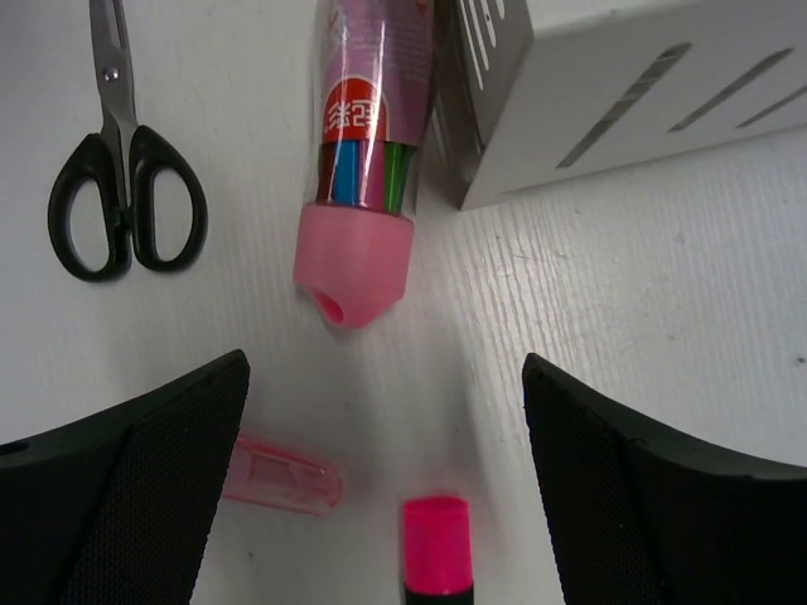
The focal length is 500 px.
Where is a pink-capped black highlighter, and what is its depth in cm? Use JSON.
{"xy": [439, 550], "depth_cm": 18.8}
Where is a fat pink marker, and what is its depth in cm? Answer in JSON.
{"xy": [366, 164], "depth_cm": 16.6}
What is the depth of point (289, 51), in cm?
20.7
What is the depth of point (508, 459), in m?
0.203
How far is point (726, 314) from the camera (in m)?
0.202
